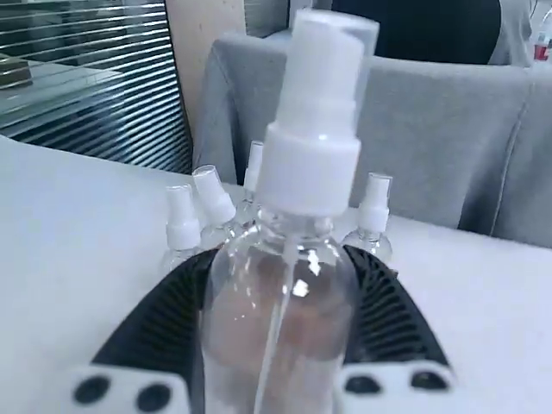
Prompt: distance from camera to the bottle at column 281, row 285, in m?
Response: 0.100

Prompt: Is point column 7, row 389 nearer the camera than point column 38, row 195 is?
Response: yes

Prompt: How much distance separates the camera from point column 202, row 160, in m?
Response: 0.596

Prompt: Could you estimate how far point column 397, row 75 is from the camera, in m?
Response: 0.450

